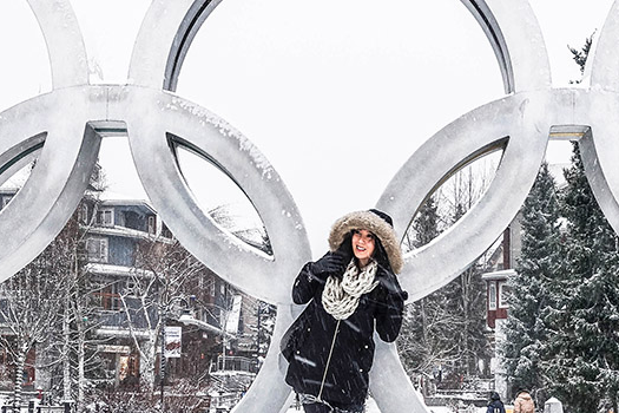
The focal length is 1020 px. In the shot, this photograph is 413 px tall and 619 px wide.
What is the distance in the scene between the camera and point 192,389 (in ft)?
70.8

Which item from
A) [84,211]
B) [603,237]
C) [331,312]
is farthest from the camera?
[84,211]

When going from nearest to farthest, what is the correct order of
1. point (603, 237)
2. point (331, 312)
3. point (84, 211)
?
point (331, 312), point (603, 237), point (84, 211)

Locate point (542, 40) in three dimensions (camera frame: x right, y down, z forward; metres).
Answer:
(1.37, -0.97, 6.03)

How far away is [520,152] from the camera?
596cm

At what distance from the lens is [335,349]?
5499mm

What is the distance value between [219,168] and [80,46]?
1.09m

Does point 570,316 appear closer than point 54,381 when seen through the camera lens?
Yes

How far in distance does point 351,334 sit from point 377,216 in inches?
26.3

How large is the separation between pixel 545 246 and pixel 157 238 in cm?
1210

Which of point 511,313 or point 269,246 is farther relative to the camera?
point 511,313

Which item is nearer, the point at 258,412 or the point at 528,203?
the point at 258,412

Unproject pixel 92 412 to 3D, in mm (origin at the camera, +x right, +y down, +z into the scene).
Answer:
(-4320, 4104, 20322)

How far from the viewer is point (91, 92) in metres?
6.15

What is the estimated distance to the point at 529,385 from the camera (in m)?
31.4

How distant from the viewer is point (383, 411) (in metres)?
5.64

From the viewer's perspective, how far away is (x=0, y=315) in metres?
33.7

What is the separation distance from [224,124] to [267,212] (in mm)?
604

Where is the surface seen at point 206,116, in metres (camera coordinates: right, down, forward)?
(-0.61, -0.53, 6.15)

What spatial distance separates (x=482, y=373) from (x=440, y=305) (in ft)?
18.8

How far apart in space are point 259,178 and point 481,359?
45.1 m

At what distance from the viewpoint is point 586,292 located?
22815 millimetres

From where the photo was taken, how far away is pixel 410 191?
19.4ft
